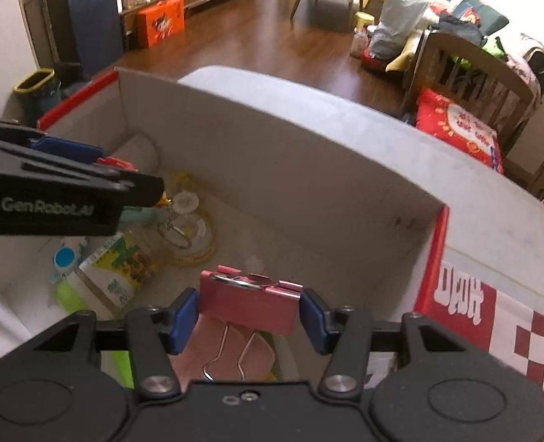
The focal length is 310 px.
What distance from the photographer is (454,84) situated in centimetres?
126.9

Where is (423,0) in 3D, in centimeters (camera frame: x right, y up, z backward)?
(105.8, 148.6, -151.5)

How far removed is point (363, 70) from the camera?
204.6 centimetres

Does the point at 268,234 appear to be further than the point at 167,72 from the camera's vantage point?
No

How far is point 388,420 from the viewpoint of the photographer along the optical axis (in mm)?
45

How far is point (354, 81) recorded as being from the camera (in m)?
1.91

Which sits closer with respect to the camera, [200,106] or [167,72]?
[200,106]

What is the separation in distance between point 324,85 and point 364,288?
72.82 inches

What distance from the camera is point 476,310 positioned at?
23.8 centimetres

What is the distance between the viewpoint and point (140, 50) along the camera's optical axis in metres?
1.91

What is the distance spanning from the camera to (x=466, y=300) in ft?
0.80

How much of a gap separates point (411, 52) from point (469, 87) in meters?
0.44

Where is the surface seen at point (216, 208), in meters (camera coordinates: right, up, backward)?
(-0.048, 0.011, -0.265)

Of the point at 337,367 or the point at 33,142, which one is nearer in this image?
the point at 337,367

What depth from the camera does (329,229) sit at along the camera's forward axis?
227 millimetres

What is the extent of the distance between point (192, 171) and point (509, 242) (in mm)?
365

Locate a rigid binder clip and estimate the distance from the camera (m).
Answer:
(251,305), 0.128 m

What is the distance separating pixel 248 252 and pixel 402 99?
201.8 centimetres
